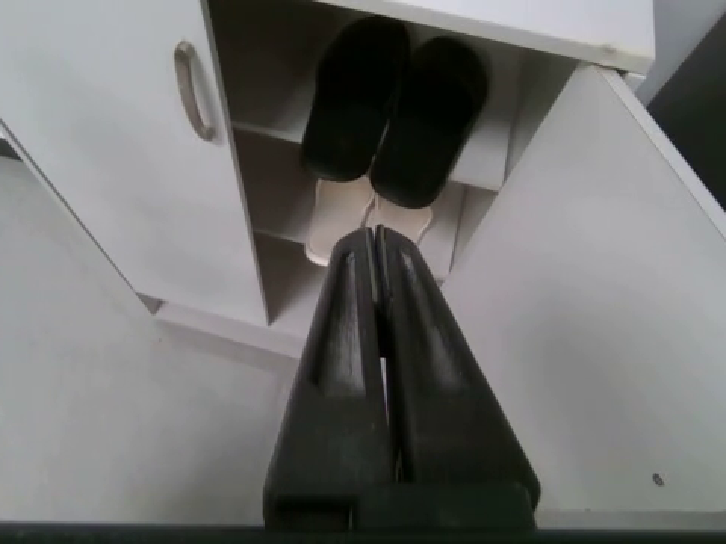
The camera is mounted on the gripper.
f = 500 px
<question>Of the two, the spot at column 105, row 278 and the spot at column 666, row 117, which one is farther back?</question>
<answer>The spot at column 105, row 278</answer>
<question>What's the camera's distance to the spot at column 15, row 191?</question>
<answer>About 1206 mm</answer>
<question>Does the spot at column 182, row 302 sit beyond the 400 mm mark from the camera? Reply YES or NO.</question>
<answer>YES</answer>
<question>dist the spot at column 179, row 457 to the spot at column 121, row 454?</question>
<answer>About 118 mm</answer>
